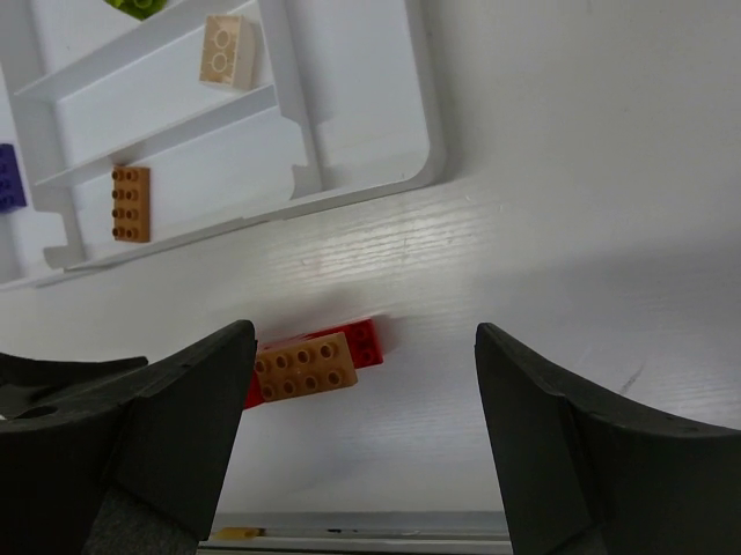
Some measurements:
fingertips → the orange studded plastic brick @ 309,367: 5 inches
